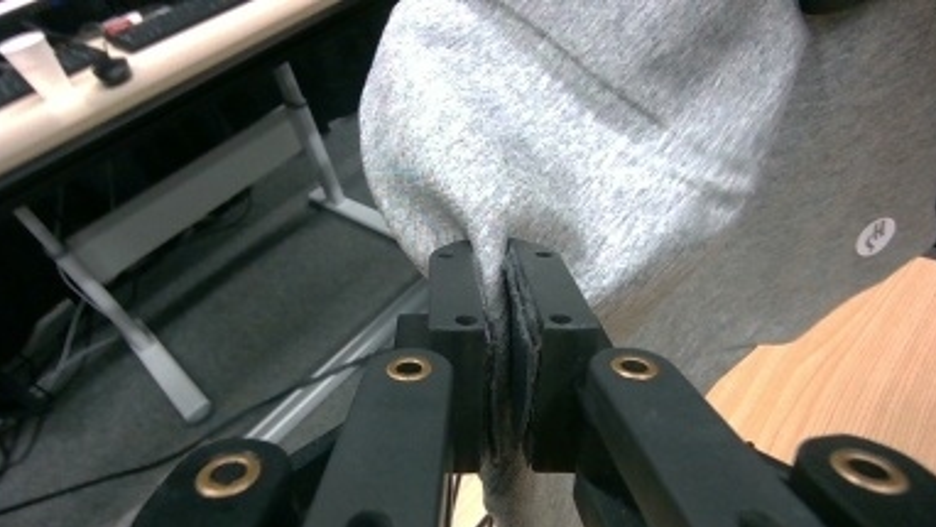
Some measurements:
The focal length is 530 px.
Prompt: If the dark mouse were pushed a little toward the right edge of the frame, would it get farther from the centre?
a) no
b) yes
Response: a) no

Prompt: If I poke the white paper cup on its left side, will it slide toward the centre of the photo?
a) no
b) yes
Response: b) yes

